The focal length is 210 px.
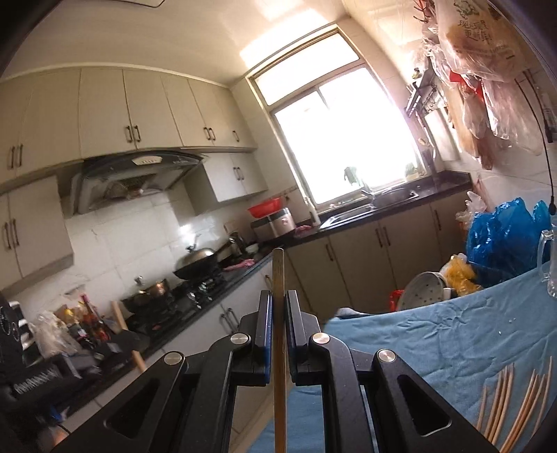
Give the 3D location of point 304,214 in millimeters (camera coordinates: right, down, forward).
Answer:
(290, -259, 2059)

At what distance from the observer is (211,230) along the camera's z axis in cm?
181.2

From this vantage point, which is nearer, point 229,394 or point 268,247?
point 229,394

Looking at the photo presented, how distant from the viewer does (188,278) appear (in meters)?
1.229

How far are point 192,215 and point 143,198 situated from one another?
1.496ft

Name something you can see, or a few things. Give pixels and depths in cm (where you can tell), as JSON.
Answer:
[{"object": "blue plastic bag", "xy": [501, 240]}, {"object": "blue cloth", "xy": [435, 342], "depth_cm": 28.7}, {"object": "glass mug", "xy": [550, 265]}]

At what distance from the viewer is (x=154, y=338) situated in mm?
735

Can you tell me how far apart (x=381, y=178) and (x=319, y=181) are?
0.607 m

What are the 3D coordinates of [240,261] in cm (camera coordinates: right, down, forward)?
(-25.1, 15.3, 156.9)

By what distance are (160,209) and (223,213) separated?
66.1cm

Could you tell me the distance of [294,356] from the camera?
0.078m

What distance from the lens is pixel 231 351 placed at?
0.250 feet

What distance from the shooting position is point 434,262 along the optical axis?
43.78 inches

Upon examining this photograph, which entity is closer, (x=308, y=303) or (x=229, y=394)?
(x=229, y=394)

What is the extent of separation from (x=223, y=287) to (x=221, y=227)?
888 mm

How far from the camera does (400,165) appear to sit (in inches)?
61.08

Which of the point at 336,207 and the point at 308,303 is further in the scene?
the point at 336,207

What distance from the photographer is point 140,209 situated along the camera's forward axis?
129.5 cm
